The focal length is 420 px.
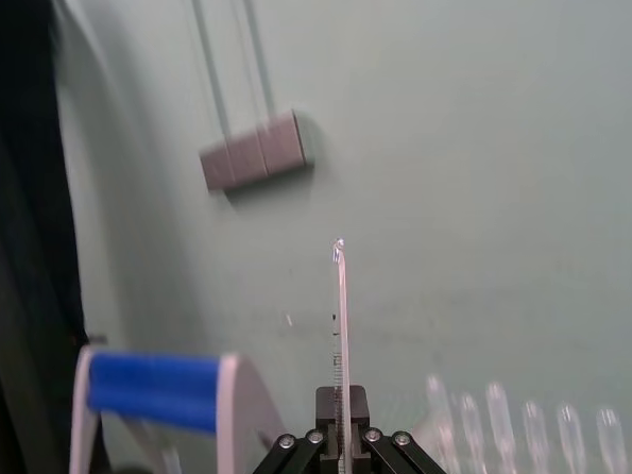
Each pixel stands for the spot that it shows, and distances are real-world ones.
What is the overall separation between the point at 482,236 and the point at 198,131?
2.086ft

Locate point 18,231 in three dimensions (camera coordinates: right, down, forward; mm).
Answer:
(-618, -12, 861)

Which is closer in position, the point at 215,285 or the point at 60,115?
the point at 215,285

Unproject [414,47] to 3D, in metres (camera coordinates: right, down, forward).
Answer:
(0.146, -0.280, 0.621)

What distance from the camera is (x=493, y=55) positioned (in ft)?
1.84

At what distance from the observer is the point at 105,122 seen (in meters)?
1.13

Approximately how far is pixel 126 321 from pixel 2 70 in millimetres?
745

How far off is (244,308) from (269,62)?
0.51 metres

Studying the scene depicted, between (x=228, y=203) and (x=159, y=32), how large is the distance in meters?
0.42

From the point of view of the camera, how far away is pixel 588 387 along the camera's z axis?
548 millimetres

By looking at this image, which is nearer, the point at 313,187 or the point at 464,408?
the point at 464,408

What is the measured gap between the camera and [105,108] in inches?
44.16

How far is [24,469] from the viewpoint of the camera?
868mm

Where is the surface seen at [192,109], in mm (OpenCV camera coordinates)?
(-270, -279, 922)

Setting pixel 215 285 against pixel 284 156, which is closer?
pixel 284 156

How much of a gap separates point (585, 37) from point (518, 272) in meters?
0.30

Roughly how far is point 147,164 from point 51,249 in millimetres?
353

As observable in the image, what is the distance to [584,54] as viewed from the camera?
1.652 feet

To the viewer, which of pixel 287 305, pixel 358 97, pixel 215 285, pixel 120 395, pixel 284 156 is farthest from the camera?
pixel 215 285

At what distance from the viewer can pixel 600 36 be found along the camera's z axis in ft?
1.61

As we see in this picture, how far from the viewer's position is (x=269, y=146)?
2.499ft

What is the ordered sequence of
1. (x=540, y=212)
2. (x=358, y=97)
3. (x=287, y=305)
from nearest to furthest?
(x=540, y=212), (x=358, y=97), (x=287, y=305)

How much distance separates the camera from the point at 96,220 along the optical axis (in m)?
1.25
